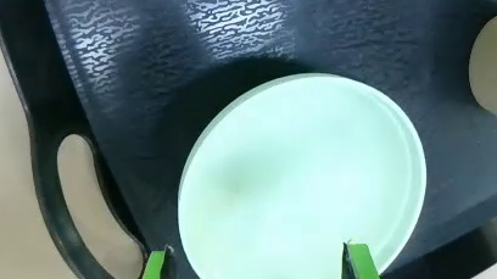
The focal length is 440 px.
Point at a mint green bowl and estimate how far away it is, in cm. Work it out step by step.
Position in the image: (310, 166)
Endpoints: (191, 265), (408, 118)
Size in pixels = √((408 - 191)² + (265 - 118)²) = 262 px
Real size ≈ 11.1 cm
Depth = focal length × real size / size in pixels = 440 × 11.1 / 262 = 18.6 cm
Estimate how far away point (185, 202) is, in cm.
17.0
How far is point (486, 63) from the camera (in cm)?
24.3
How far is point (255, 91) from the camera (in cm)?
16.8
